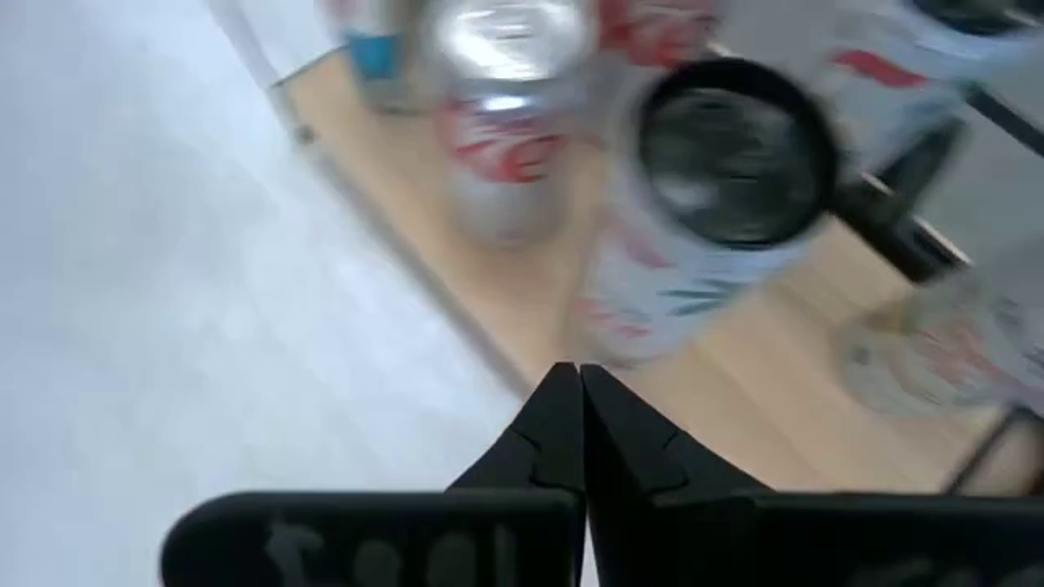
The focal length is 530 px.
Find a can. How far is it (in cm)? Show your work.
Location: (726, 149)
Edges: (627, 122), (748, 286)
Apparent size = √((748 − 627)² + (286 − 122)²) = 204 px
Actual size ≈ 5.2 cm
Distance from the camera = focal length × actual size / apparent size = 530 × 5.2 / 204 = 13.5 cm
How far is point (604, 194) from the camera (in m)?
0.297
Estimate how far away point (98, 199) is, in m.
0.335
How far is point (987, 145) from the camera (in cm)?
36.6
